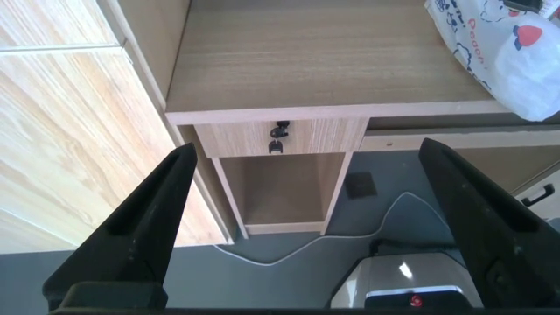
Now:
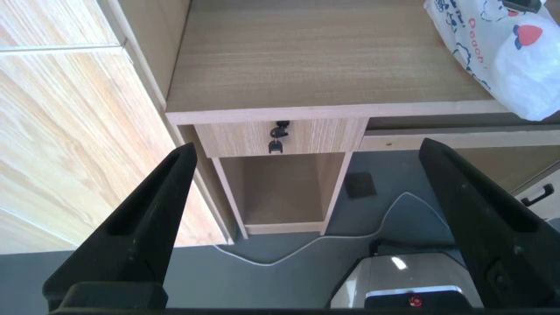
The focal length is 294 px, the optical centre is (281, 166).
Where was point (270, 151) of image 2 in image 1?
[270, 151]
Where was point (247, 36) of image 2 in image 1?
[247, 36]
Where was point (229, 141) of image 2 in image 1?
[229, 141]
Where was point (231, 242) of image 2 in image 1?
[231, 242]
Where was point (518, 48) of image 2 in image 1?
[518, 49]
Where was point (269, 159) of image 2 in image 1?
[269, 159]
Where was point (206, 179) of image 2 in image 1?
[206, 179]
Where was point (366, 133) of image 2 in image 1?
[366, 133]
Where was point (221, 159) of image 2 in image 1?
[221, 159]
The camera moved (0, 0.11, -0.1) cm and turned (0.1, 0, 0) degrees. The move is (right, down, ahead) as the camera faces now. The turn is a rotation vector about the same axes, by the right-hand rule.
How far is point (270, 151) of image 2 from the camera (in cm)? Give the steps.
Match in image 1: (270, 151)
Lens distortion: small
With the camera's turn undone = (270, 151) rotated by (-0.1, 0, 0) degrees = (270, 152)
Disparity in y = 152 - 151 = 1 px, too small to triangulate
Depth: about 51.0 cm
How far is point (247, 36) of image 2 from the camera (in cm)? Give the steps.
Match in image 1: (247, 36)
Lens distortion: small
With the camera's turn undone = (247, 36) rotated by (-0.1, 0, 0) degrees = (247, 37)
Disparity in y = 37 - 36 = 1 px, too small to triangulate
Depth: about 53.0 cm
